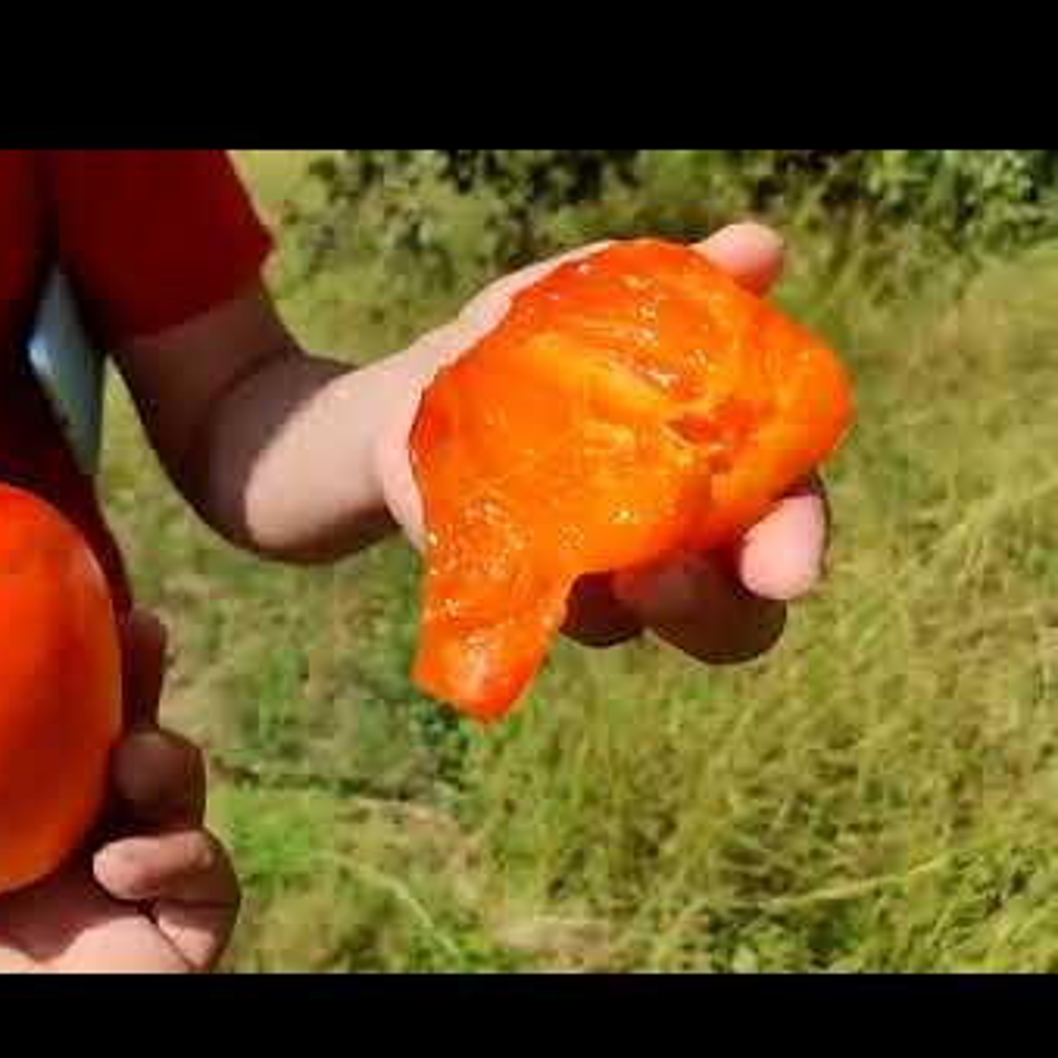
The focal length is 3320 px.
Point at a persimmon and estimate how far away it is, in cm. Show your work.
Pixel: (603, 447)
Opposite edges: (416, 660), (766, 304)
Span in the image = sqrt((766 - 416)^2 + (660 - 304)^2) = 499 px
Physical span: about 10.5 cm
Depth = focal length * physical span / span in the image = 3320 * 10.5 / 499 = 69.9 cm
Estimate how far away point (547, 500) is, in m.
0.703
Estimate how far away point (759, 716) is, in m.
1.014
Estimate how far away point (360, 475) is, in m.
0.779
